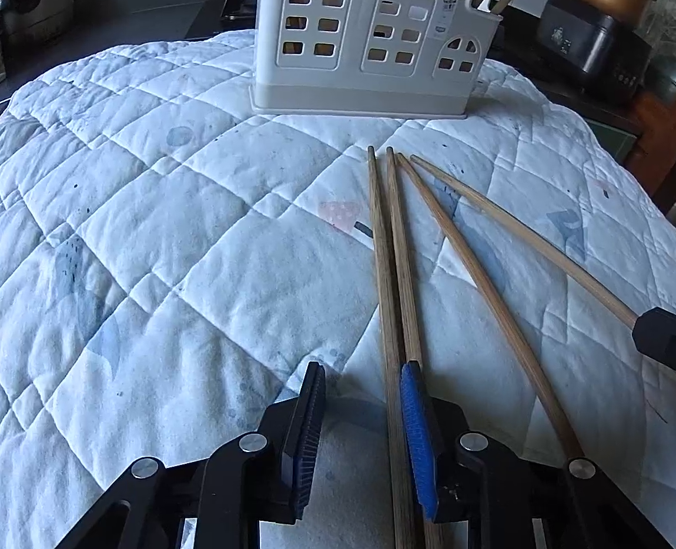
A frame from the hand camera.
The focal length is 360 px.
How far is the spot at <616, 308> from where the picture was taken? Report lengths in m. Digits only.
0.168
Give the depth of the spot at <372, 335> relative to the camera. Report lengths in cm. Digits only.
14.4
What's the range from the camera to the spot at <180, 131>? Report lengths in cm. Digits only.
22.2
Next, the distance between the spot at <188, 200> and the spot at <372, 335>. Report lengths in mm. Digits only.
120
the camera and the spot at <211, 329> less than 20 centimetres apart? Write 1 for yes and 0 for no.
1
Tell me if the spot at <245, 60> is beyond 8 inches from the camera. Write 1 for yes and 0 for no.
1
